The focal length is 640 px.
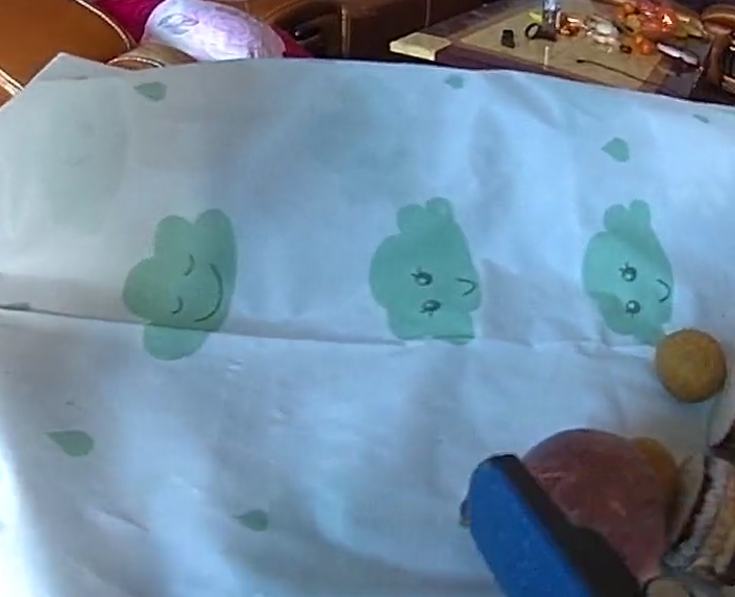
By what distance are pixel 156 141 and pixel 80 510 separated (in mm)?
154

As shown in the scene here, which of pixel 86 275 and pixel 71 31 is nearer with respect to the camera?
pixel 86 275

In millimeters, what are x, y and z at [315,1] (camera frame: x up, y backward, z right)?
(1017, -2030, -138)

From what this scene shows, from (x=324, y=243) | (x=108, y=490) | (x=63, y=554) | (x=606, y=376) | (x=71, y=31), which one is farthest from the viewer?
(x=71, y=31)

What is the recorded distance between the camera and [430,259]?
0.847 feet

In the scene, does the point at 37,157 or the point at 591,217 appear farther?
the point at 591,217

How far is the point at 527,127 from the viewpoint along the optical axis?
0.271 metres

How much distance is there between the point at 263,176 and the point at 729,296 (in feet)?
0.722

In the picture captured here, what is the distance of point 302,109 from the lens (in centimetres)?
26.7

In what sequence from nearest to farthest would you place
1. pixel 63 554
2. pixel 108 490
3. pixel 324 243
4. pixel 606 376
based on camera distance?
pixel 63 554 < pixel 108 490 < pixel 606 376 < pixel 324 243

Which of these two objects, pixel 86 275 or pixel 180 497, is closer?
pixel 180 497

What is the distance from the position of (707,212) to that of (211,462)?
242 mm

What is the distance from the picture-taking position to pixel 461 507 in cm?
18.4

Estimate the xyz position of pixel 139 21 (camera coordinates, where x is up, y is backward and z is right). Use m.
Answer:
(0.585, -1.182, -0.453)

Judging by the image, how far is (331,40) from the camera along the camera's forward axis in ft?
6.812

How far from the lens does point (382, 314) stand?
0.247 m

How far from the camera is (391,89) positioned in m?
0.276

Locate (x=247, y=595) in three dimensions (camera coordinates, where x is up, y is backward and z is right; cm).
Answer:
(-7.8, -15.3, -2.8)

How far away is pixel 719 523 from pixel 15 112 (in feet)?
0.994

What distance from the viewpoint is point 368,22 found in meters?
2.204

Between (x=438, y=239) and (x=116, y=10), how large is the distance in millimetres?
1247

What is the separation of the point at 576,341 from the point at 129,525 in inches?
6.82

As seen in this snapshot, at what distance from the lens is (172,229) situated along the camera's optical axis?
244 millimetres
